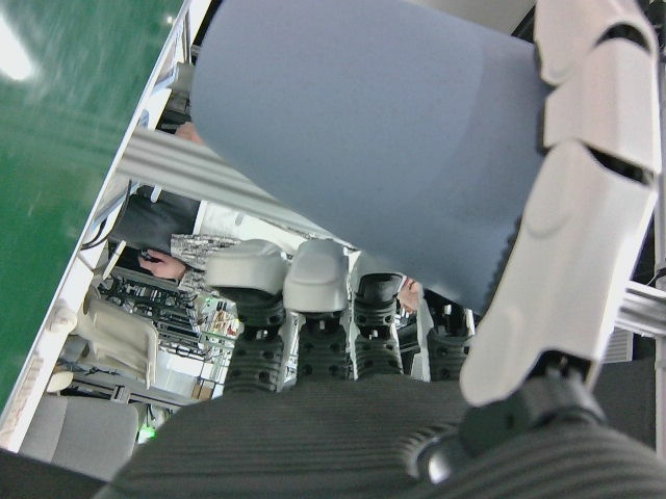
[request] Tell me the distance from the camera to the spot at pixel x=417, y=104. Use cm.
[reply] 12.8 cm
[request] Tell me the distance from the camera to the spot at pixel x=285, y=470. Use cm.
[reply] 9.5 cm
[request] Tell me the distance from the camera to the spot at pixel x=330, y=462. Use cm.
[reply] 9.6 cm
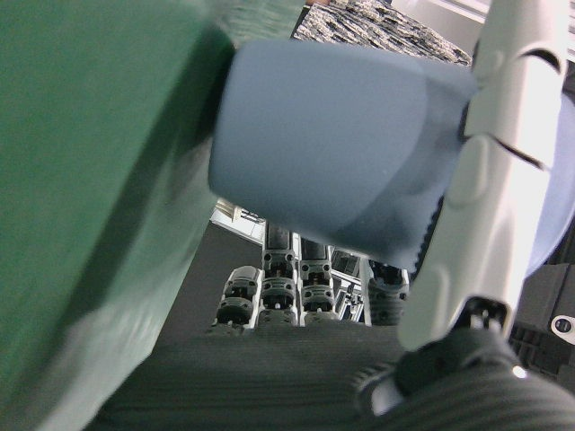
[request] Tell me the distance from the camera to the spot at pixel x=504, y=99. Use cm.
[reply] 9.0 cm
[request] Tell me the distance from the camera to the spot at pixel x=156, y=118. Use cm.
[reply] 11.0 cm
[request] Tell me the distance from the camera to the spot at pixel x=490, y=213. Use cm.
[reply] 8.6 cm
